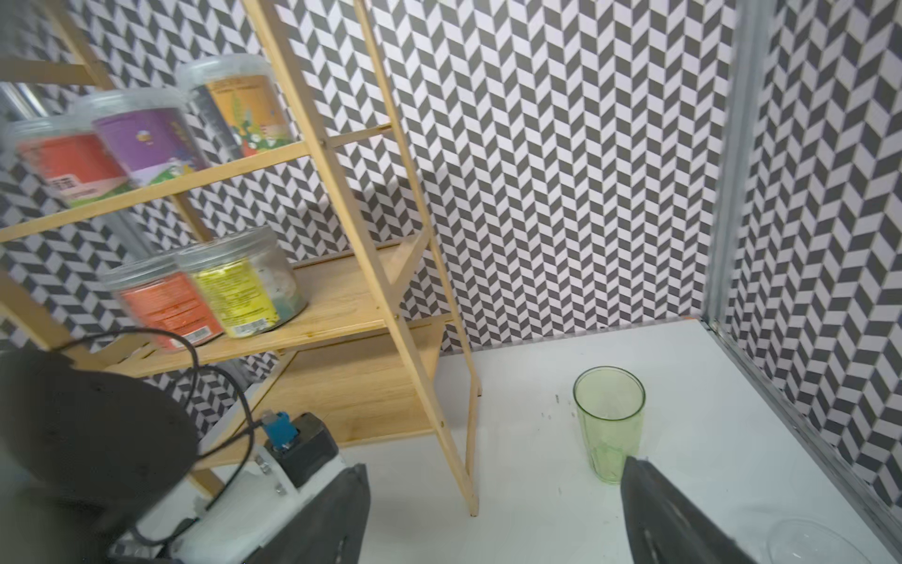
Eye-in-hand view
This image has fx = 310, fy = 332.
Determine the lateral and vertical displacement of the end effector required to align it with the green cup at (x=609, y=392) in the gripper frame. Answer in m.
0.17 m to the right; 0.20 m down.
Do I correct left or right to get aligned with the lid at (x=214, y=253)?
Left.
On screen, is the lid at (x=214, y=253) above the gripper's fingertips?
Yes.
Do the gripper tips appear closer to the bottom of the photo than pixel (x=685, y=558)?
No.
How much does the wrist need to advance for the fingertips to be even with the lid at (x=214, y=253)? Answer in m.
About 0.20 m.
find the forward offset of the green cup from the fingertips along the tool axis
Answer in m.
About 0.26 m.
